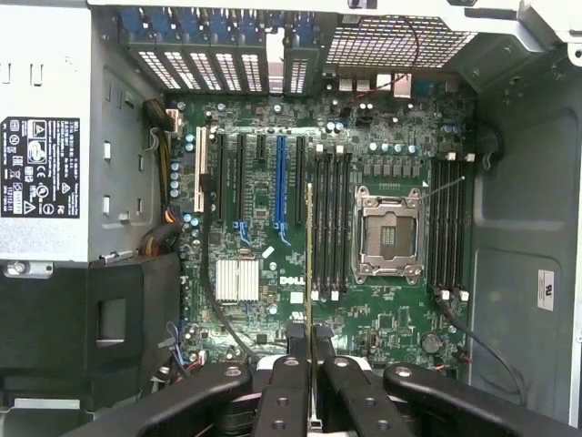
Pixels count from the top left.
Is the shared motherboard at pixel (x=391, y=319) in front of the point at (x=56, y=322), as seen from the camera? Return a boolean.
False

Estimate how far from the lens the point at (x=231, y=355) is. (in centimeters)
38.0 centimeters.

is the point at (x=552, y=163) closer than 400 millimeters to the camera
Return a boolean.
True

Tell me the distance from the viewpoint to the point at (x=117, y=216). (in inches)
10.8 inches.

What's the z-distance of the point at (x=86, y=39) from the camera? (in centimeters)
22.9 centimeters.

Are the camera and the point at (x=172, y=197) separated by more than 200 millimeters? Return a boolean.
True

